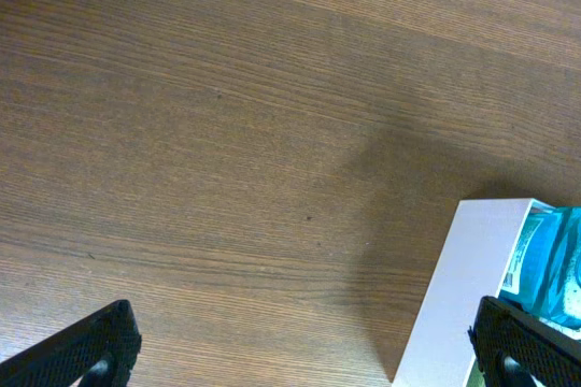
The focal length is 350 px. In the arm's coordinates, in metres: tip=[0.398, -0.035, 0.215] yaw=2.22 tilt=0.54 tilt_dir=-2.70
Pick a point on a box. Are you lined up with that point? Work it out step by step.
Box: at (438, 360)
Spot straight below the gripper: (277, 247)
Offset right in the image ≈ 0.132 m
Offset up in the image ≈ -0.089 m
Image right, in the arm's axes = (cos(yaw), sin(yaw)) = (cos(2.22), sin(2.22)) = (-0.605, 0.797)
Image up, in the arm's axes = (-sin(yaw), cos(yaw)) = (-0.797, -0.605)
Move = offset right × image right + offset up × image up = 0.132 × (-0.605, 0.797) + (-0.089) × (-0.797, -0.605) = (-0.009, 0.159) m
New position = tip + move = (0.398, -0.035) + (-0.009, 0.159) = (0.389, 0.124) m
Length of the move = √((-0.009)² + 0.159²) = 0.159 m
Lined up (within 0.02 m)? 0.159 ≥ 0.02, so no
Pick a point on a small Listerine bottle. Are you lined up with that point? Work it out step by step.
Small Listerine bottle: at (574, 272)
Spot straight below the gripper: (277, 247)
Offset right in the image ≈ 0.173 m
Offset up in the image ≈ -0.004 m
Image right, in the arm's axes = (cos(yaw), sin(yaw)) = (cos(2.22), sin(2.22)) = (-0.605, 0.797)
Image up, in the arm's axes = (-sin(yaw), cos(yaw)) = (-0.797, -0.605)
Move = offset right × image right + offset up × image up = 0.173 × (-0.605, 0.797) + (-0.004) × (-0.797, -0.605) = (-0.101, 0.140) m
New position = tip + move = (0.398, -0.035) + (-0.101, 0.140) = (0.297, 0.105) m
Length of the move = √((-0.101)² + 0.140²) = 0.173 m
Lined up (within 0.02 m)? 0.173 ≥ 0.02, so no
